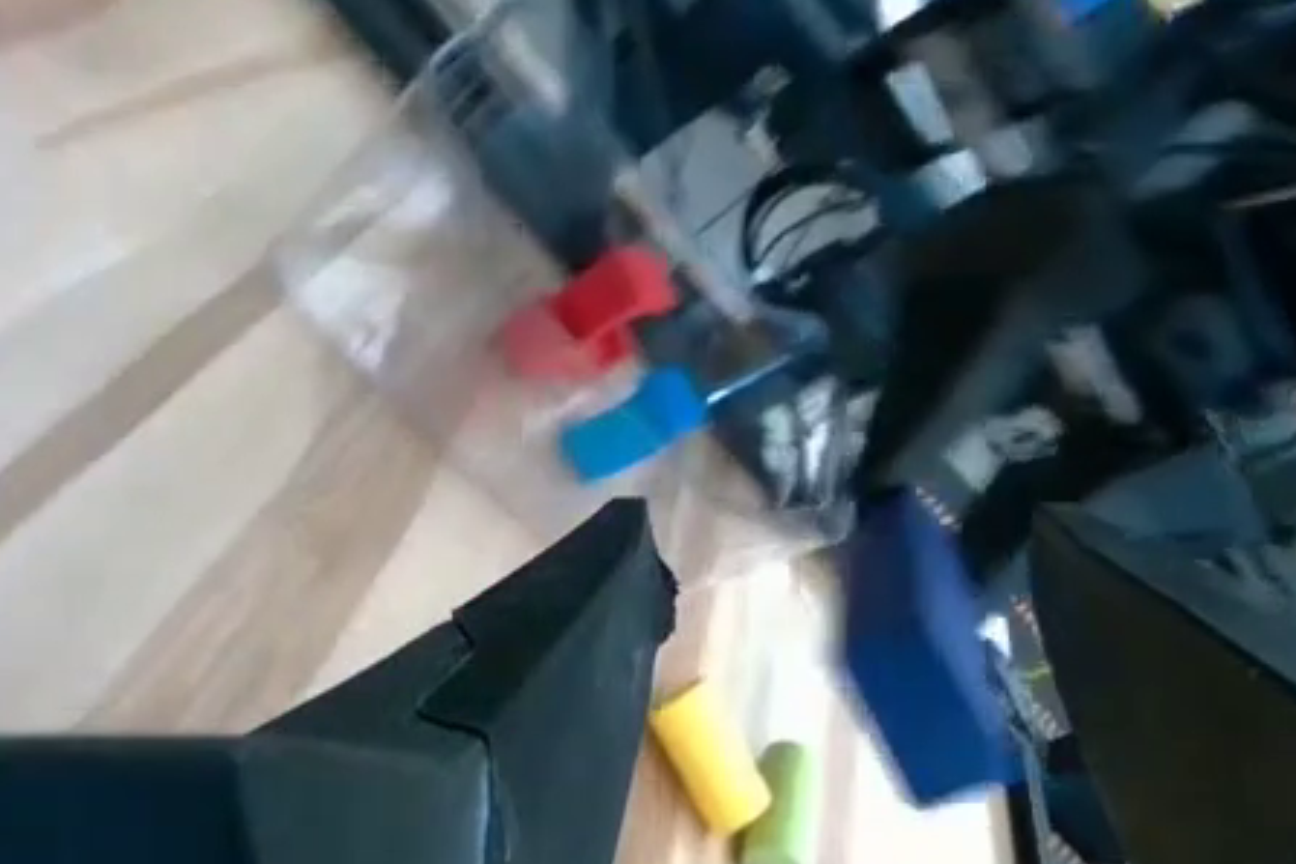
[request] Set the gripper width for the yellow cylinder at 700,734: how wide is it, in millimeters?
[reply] Somewhere near 32 mm.
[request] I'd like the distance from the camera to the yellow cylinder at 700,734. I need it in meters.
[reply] The camera is 0.402 m from the yellow cylinder at 700,734.
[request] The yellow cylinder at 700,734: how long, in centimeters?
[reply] Around 6.2 cm long.
